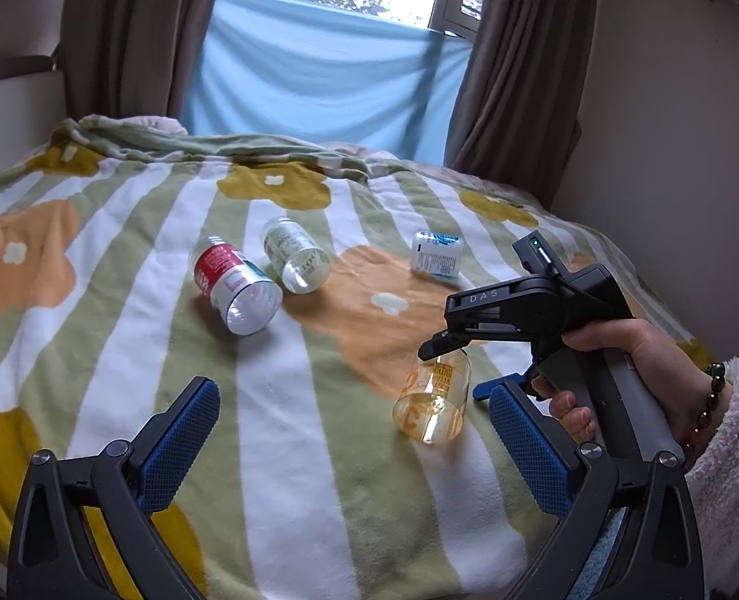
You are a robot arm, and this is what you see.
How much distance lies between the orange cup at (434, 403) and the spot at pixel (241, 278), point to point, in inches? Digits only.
8.0

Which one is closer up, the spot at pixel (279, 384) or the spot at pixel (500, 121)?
spot at pixel (279, 384)

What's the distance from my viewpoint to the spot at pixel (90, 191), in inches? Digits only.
15.1

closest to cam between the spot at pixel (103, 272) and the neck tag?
can't see any neck tag

